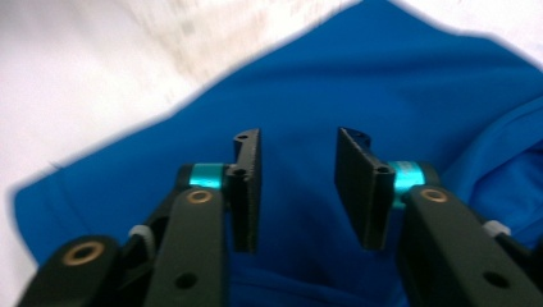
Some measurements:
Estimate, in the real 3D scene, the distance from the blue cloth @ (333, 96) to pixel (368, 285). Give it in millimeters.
Straight line: 90 millimetres.

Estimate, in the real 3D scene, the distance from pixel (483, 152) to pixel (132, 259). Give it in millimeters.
Straight line: 126 millimetres.

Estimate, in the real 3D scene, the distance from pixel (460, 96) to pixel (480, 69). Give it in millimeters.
Straight line: 23 millimetres.

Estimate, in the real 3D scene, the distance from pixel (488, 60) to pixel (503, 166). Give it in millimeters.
Straight line: 65 millimetres.

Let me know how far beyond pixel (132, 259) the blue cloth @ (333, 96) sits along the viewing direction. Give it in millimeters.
About 84 millimetres.

